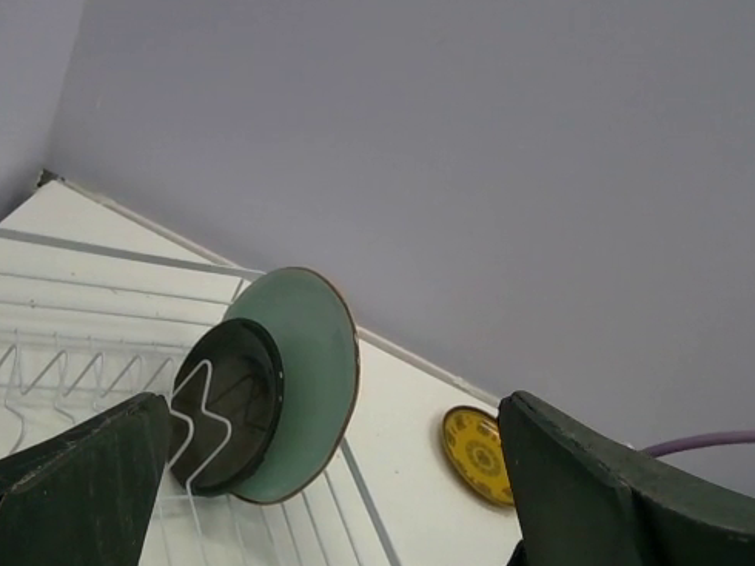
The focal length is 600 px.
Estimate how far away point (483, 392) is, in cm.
89.5
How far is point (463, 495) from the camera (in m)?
0.700
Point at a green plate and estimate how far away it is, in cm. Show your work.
Location: (293, 301)
Opposite edges: (289, 269), (298, 489)
Apparent span = √((298 − 289)² + (489 − 269)²) = 220 px
Physical span ≈ 17.6 cm
Distance from the camera = focal length × physical span ÷ apparent span = 600 × 17.6 ÷ 220 = 48.0 cm
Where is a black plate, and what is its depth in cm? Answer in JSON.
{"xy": [241, 350], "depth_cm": 49.2}
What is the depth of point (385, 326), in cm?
84.6
